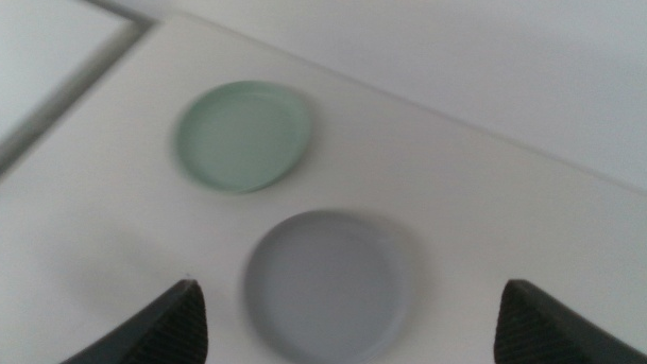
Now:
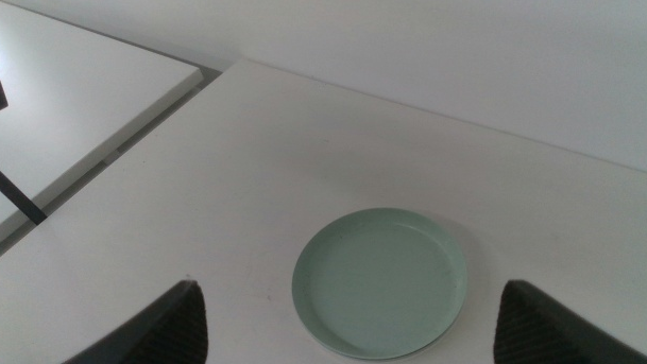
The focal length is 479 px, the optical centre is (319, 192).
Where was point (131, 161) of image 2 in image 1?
[64, 140]
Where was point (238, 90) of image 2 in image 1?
[178, 50]
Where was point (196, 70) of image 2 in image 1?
[128, 22]
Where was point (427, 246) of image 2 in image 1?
[376, 246]
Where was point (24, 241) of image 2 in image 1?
out of view
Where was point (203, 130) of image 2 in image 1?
[141, 101]
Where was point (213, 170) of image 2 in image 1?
[154, 152]
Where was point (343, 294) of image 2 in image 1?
[292, 300]
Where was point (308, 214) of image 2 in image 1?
[257, 208]
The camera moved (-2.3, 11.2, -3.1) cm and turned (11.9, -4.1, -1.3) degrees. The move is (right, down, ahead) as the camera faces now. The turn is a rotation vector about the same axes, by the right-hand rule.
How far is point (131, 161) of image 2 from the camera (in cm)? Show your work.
Match in image 1: (64, 140)
Lens distortion: small
Without the rotation = (64, 140) rotated by (-11.9, 4.1, 1.3) degrees = (107, 235)
Shift in y = 235 − 161 = 74 px
Pixels from centre = 235 − 192 = 43 px
Depth = (focal length × move down − pixels from centre × move ahead) / shift = (479 × 11.2 − 43 × (-3.1)) / 74 = (5364.8 − (-133.3)) / 74 = 5498.1 / 74 = 74.3 cm
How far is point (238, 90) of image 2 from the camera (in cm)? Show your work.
Match in image 1: (178, 50)
Lens distortion: small
Without the rotation = (178, 50) rotated by (-11.9, 4.1, 1.3) degrees = (221, 152)
Shift in y = 152 − 90 = 62 px
Pixels from centre = 152 − 192 = -40 px
Depth = (focal length × move down − pixels from centre × move ahead) / shift = (479 × 11.2 − (-40) × (-3.1)) / 62 = (5364.8 − 124) / 62 = 5240.8 / 62 = 84.5 cm
